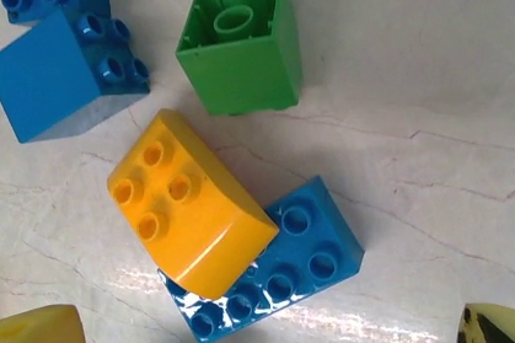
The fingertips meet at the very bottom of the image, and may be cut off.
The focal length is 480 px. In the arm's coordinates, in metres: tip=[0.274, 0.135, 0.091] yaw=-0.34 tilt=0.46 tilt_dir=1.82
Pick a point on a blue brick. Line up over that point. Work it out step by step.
Blue brick: pixel (315, 251)
Spot straight below the gripper: (321, 244)
Error right in the picture ≈ -0.001 m
Error up in the picture ≈ -0.003 m
Picture right, in the arm's axes = (cos(yaw), sin(yaw)) = (cos(-0.34), sin(-0.34)) = (0.943, -0.333)
Picture up, in the arm's axes = (-sin(yaw), cos(yaw)) = (0.333, 0.943)
Move = error right × picture right + error up × picture up = -0.001 × (0.943, -0.333) + (-0.003) × (0.333, 0.943) = (-0.002, -0.002) m
Target = tip + move = (0.274, 0.135) + (-0.002, -0.002) = (0.272, 0.133) m
Distance to move = √((-0.002)² + (-0.002)²) = 0.003 m
Lined up before moving (within 0.02 m)? 0.003 < 0.02, so yes
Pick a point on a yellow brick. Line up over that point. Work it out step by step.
Yellow brick: pixel (200, 226)
Spot straight below the gripper: (321, 244)
Error right in the picture ≈ -0.033 m
Error up in the picture ≈ 0.007 m
Picture right, in the arm's axes = (cos(yaw), sin(yaw)) = (cos(-0.34), sin(-0.34)) = (0.943, -0.333)
Picture up, in the arm's axes = (-sin(yaw), cos(yaw)) = (0.333, 0.943)
Move = error right × picture right + error up × picture up = -0.033 × (0.943, -0.333) + 0.007 × (0.333, 0.943) = (-0.029, 0.018) m
Target = tip + move = (0.274, 0.135) + (-0.029, 0.018) = (0.245, 0.153) m
Distance to move = √((-0.029)² + 0.018²) = 0.034 m
Lined up before moving (within 0.02 m)? 0.034 ≥ 0.02, so no
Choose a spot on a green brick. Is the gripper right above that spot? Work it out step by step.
Green brick: pixel (239, 54)
Spot straight below the gripper: (321, 244)
Error right in the picture ≈ -0.022 m
Error up in the picture ≈ 0.058 m
Picture right, in the arm's axes = (cos(yaw), sin(yaw)) = (cos(-0.34), sin(-0.34)) = (0.943, -0.333)
Picture up, in the arm's axes = (-sin(yaw), cos(yaw)) = (0.333, 0.943)
Move = error right × picture right + error up × picture up = -0.022 × (0.943, -0.333) + 0.058 × (0.333, 0.943) = (-0.001, 0.062) m
Target = tip + move = (0.274, 0.135) + (-0.001, 0.062) = (0.273, 0.197) m
Distance to move = √((-0.001)² + 0.062²) = 0.062 m
Lined up (within 0.02 m)? 0.062 ≥ 0.02, so no
